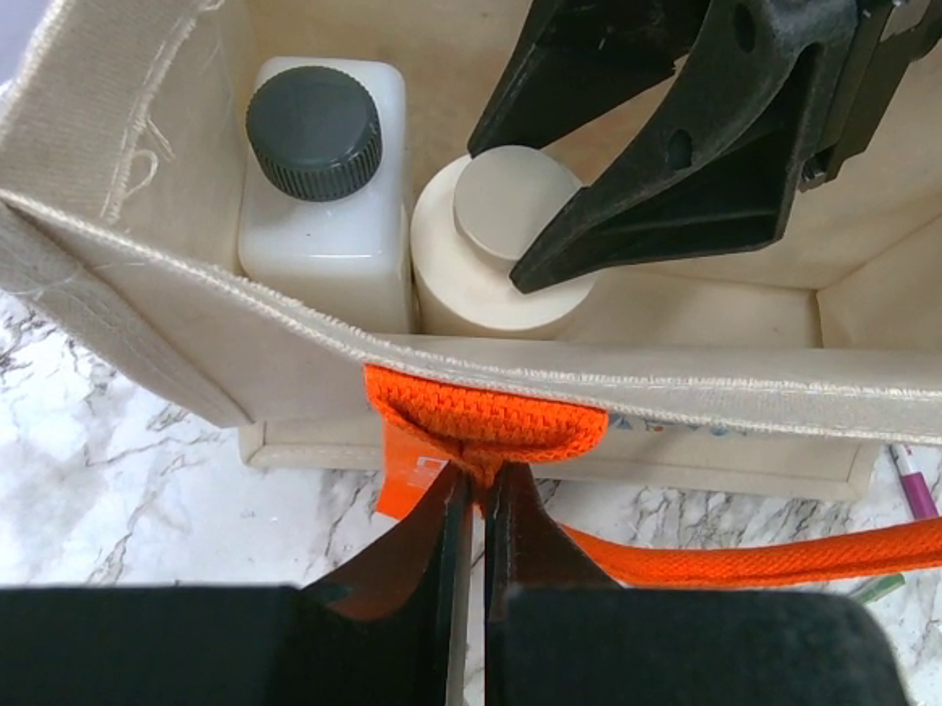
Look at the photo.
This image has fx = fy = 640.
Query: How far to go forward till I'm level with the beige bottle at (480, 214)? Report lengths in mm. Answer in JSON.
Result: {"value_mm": 88}
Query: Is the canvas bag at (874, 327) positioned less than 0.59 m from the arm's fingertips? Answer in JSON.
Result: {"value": true}
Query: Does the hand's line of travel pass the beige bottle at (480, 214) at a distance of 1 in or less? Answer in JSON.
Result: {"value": true}
